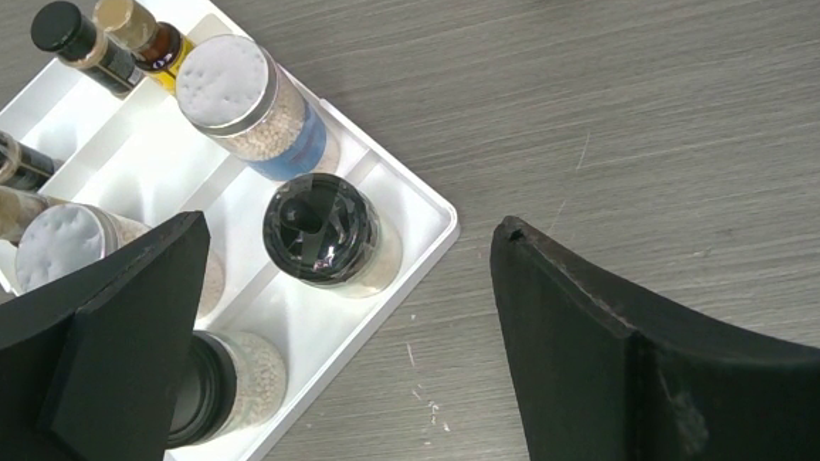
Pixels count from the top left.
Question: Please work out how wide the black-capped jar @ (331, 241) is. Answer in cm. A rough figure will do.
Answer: roughly 6 cm

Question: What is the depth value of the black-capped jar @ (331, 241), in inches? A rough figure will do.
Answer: roughly 13 in

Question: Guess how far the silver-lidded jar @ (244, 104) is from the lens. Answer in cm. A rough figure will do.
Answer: roughly 33 cm

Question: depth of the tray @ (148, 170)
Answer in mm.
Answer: roughly 506 mm

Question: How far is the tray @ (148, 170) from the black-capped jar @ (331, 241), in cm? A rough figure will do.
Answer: roughly 24 cm

